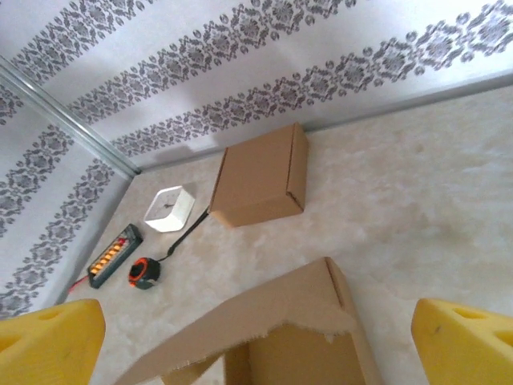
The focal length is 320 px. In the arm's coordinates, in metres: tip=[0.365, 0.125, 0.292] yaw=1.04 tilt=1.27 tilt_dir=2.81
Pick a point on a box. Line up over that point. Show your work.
Box: at (260, 184)
Spot straight below the gripper: below the picture
Gap right in the picture: about -0.128 m
Gap up in the picture: about 0.312 m
Picture right, in the arm's axes = (cos(yaw), sin(yaw)) = (cos(1.04), sin(1.04)) = (0.506, 0.862)
Picture up, in the arm's axes = (-sin(yaw), cos(yaw)) = (-0.862, 0.506)
Move = gap right * picture right + gap up * picture up = -0.128 * (0.506, 0.862) + 0.312 * (-0.862, 0.506) = (-0.334, 0.048) m
Goal = tip + move = (0.365, 0.125) + (-0.334, 0.048) = (0.031, 0.173) m
Length of the move = sqrt((-0.334)^2 + 0.048^2) = 0.337 m
Lined up before moving (within 0.02 m)? 0.337 >= 0.02, so no
